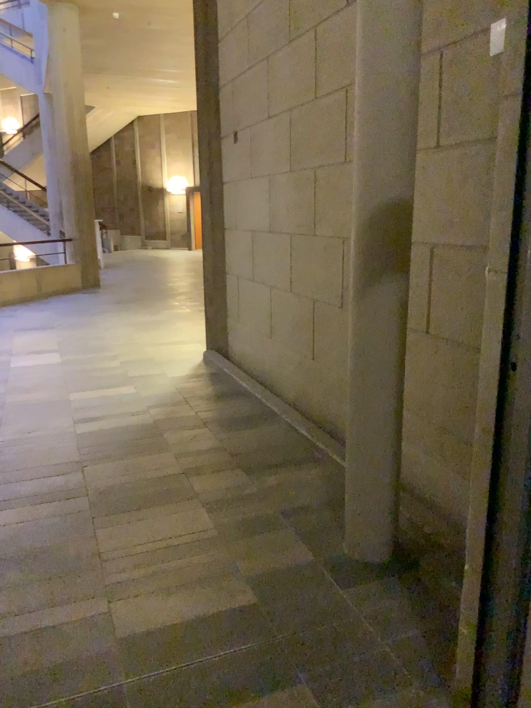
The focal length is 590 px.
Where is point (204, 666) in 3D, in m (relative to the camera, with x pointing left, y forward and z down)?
(0.18, 1.81, 0.99)

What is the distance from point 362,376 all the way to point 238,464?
52.2 inches

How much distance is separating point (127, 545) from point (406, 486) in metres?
1.27

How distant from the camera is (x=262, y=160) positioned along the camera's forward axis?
170 inches

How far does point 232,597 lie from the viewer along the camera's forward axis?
2.14m

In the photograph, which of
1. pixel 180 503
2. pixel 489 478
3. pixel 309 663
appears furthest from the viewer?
pixel 180 503

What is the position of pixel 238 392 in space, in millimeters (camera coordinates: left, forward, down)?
(206, 4586, 362)

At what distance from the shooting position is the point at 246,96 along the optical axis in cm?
459

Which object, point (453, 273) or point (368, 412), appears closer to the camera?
point (368, 412)

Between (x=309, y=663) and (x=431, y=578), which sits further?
(x=431, y=578)

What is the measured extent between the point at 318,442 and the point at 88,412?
5.46 feet

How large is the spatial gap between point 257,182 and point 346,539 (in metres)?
2.92

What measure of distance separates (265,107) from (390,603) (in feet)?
11.1

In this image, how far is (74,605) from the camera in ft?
6.91

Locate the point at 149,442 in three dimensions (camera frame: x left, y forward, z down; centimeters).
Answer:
(71, 361, 59)

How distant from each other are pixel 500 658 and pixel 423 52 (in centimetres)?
209

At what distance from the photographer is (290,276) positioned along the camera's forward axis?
4004mm

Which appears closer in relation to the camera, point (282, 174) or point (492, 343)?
point (492, 343)

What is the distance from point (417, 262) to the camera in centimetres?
260

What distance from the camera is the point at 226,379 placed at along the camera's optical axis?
493cm

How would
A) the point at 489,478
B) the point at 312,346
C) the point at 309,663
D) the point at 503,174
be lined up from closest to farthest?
the point at 503,174, the point at 489,478, the point at 309,663, the point at 312,346

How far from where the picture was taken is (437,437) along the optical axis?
2.67m

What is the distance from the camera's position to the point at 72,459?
11.0ft
